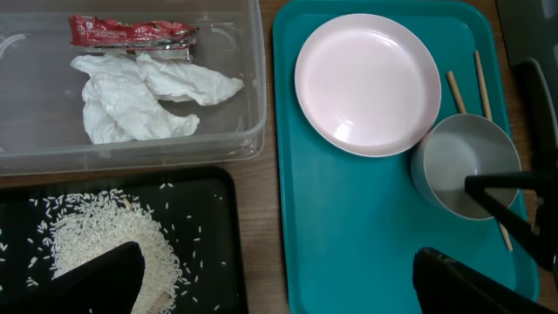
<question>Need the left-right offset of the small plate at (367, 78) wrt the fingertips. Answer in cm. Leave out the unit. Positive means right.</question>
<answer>11.5</answer>
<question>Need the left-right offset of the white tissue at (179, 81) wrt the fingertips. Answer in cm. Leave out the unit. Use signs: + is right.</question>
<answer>-10.6</answer>
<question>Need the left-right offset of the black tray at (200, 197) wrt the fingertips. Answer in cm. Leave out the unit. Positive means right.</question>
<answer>-9.0</answer>
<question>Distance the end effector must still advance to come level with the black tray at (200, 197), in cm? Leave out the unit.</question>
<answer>19.9</answer>
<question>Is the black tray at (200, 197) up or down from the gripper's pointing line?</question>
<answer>down</answer>
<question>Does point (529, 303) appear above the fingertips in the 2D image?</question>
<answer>no</answer>
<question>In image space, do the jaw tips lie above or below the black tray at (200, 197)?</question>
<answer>below</answer>
